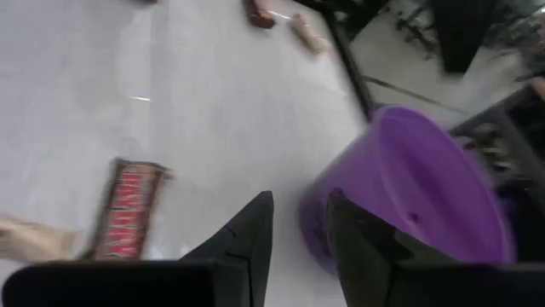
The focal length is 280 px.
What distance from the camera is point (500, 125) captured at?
2010 millimetres

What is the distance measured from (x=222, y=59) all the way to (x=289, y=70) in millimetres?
103

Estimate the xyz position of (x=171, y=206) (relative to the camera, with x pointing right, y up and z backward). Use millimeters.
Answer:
(-79, -40, -214)

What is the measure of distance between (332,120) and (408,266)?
13.31 inches

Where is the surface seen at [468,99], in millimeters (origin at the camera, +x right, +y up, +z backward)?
(2433, 694, -3425)

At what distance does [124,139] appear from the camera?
0.723ft

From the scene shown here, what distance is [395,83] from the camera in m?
2.618

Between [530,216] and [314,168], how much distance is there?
2165mm

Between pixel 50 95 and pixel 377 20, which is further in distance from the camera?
pixel 377 20

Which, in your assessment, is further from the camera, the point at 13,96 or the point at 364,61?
the point at 364,61

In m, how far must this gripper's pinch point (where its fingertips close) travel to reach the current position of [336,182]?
0.121

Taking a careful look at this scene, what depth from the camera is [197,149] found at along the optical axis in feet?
0.820

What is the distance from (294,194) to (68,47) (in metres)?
0.241

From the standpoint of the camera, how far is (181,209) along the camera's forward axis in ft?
0.712

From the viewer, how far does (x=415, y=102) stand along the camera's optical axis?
8.665ft

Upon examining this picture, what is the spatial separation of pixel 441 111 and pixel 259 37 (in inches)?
120.40

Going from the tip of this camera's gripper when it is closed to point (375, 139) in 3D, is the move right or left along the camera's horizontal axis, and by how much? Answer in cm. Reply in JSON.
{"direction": "right", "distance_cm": 6.0}

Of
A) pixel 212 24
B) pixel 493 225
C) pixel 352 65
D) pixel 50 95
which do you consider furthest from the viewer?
pixel 352 65

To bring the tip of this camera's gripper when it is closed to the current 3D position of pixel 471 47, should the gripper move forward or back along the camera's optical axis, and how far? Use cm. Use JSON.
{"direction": "forward", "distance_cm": 3.0}

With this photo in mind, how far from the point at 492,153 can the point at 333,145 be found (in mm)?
2506

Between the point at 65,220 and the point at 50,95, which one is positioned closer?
the point at 65,220

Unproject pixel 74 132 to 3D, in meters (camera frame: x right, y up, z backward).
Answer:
(-0.148, 0.017, -0.203)

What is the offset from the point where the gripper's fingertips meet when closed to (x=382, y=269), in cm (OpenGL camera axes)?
(1.4, -0.7, 4.8)

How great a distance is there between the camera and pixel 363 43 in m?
2.696

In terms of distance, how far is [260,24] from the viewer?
0.396 meters

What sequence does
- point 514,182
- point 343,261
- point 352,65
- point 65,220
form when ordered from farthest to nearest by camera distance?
point 514,182 > point 352,65 > point 65,220 > point 343,261

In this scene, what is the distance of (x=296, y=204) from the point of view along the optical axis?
279mm
